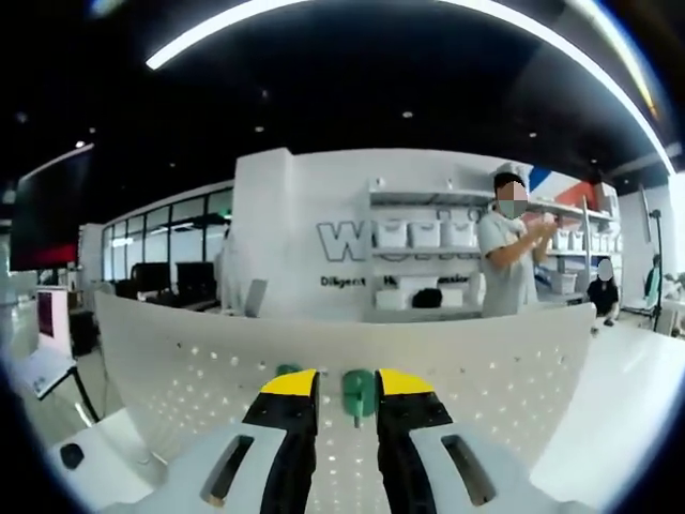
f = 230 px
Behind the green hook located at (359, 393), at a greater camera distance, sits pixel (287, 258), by 243 centimeters.
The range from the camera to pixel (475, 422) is 14 centimeters.
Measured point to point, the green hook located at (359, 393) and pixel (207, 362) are 14 centimeters apart.
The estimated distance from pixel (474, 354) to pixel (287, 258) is 256 centimeters.
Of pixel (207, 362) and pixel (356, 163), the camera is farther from pixel (356, 163).
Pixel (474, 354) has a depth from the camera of 14 centimeters.
